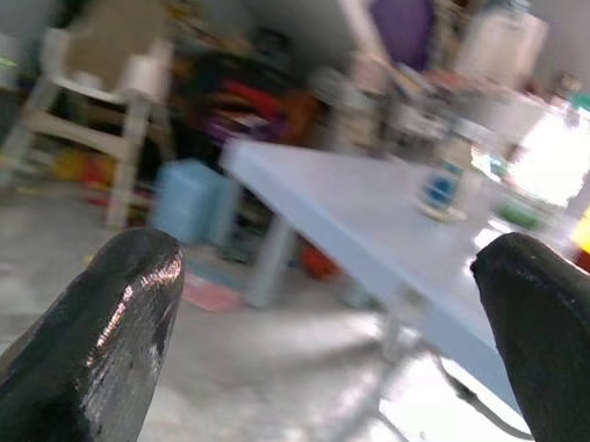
1. Measured from the camera, is the surface at <513, 382> farther than the surface at <93, 396>?
Options: No | Yes
Yes
2. How far into the scene is the surface at <544, 426>, counting from the camera?
Options: 3.1 inches | 1.5 inches
3.1 inches
3. Tell me how far into the scene the surface at <279, 185> sits, measured from the camera.
Options: 24.0 inches | 11.7 inches | 5.7 inches
24.0 inches
4. Find the distance between the surface at <429, 303> and the camera.
Options: 8.3 inches | 11.9 inches | 16.9 inches | 5.8 inches
16.9 inches
